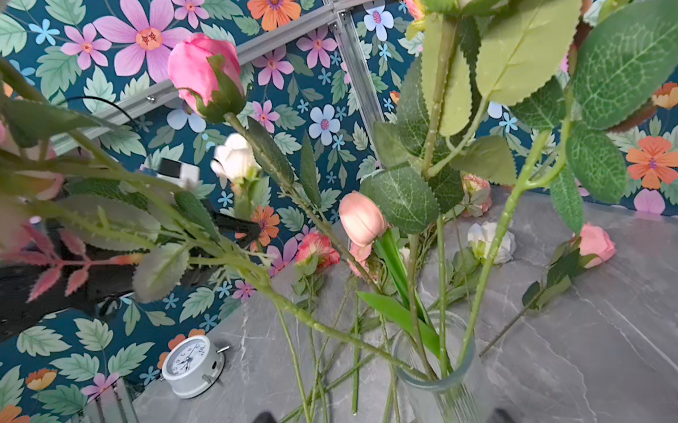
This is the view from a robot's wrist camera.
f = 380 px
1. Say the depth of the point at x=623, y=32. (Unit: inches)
roughly 5.0 inches
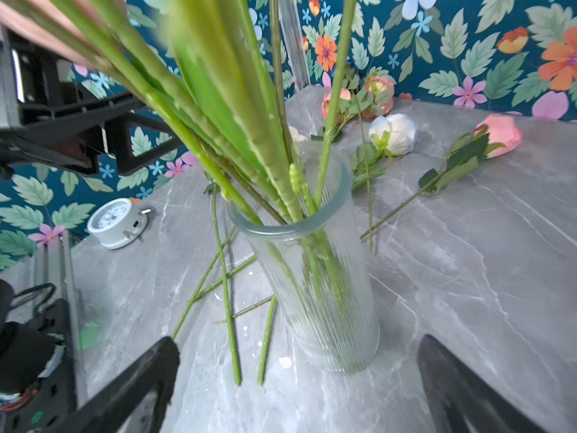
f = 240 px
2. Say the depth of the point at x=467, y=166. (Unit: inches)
roughly 12.1 inches
